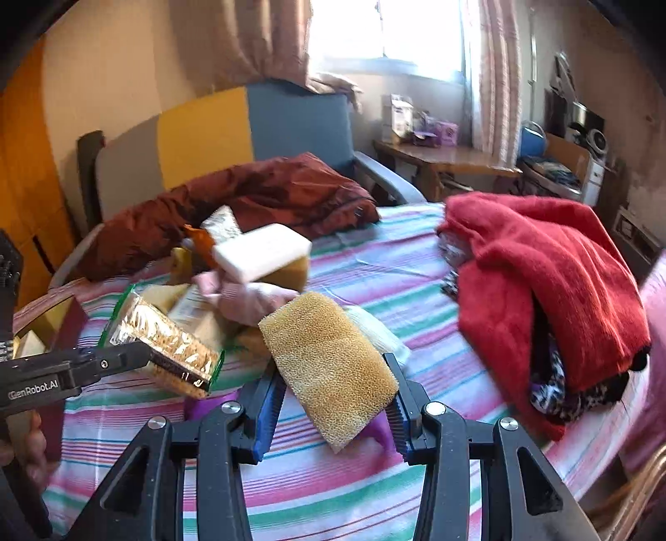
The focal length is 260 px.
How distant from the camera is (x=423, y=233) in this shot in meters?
0.413

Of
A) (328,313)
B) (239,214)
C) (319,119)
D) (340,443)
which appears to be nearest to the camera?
(340,443)

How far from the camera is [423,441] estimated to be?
0.066m

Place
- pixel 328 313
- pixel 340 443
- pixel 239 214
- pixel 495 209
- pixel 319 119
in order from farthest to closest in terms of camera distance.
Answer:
pixel 319 119, pixel 239 214, pixel 495 209, pixel 328 313, pixel 340 443

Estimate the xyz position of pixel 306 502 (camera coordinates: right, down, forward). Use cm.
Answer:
(-1.8, 15.5, 13.9)

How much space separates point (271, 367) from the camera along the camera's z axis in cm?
10.2

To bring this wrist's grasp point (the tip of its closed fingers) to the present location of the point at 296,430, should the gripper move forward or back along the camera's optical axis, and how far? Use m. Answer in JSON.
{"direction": "forward", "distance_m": 0.058}

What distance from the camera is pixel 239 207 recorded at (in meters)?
0.391

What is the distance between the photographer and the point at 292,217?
407mm

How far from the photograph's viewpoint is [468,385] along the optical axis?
8.03 inches

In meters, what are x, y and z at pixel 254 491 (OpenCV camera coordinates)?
(-0.059, 0.154, 0.145)

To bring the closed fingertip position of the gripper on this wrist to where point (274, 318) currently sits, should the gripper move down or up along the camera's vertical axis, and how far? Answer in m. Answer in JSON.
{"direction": "up", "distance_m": 0.025}

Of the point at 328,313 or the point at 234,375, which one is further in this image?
the point at 234,375

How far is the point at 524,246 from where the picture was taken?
214mm

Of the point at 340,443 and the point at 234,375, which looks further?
the point at 234,375

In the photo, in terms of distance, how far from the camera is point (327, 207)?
0.407 m

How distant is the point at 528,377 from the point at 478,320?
9.0 cm

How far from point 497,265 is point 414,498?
0.252 m

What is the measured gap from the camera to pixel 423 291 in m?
0.309

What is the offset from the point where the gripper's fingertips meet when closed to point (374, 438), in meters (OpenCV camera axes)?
(0.032, 0.081, 0.048)

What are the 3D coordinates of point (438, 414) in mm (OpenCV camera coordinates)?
(35, 40, 71)

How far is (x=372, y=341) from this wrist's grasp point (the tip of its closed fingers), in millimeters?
77

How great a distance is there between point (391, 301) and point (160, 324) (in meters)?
0.245

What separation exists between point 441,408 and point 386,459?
0.127 meters

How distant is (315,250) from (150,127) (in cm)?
95.6

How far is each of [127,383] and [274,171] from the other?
1.277ft

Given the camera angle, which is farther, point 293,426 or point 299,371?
point 293,426
